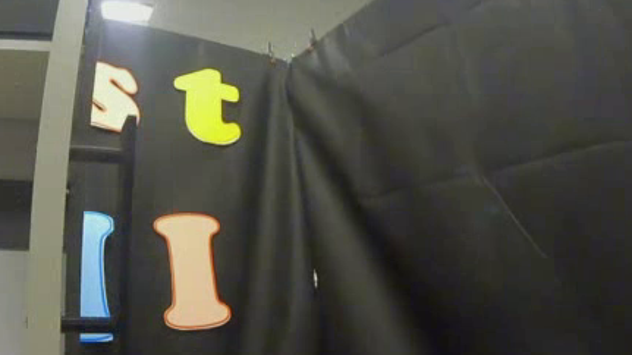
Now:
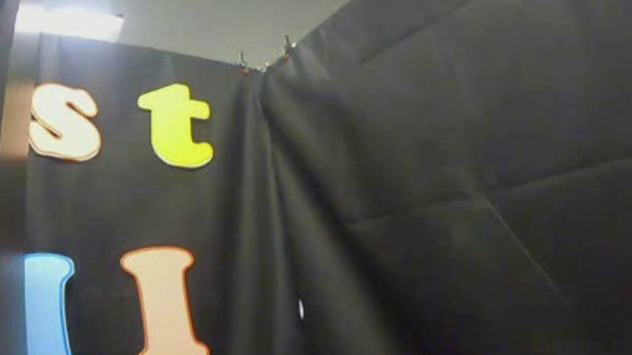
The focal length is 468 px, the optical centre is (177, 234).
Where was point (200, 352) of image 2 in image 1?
[222, 312]
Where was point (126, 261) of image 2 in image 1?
[159, 225]
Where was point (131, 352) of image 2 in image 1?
[160, 308]
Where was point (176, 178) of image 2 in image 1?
[207, 153]
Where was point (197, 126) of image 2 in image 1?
[227, 108]
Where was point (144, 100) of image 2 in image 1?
[179, 81]
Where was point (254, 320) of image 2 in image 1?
[272, 285]
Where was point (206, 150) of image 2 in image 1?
[234, 129]
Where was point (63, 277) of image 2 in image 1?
[104, 235]
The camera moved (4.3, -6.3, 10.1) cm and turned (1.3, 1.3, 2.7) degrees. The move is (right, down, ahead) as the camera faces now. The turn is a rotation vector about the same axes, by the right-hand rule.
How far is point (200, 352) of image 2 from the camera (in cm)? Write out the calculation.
In image 1: (222, 312)
Lens distortion: too large to triangulate
Depth ≈ 99.2 cm
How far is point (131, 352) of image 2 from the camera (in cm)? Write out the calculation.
In image 1: (160, 308)
Lens distortion: too large to triangulate
Depth ≈ 94.1 cm
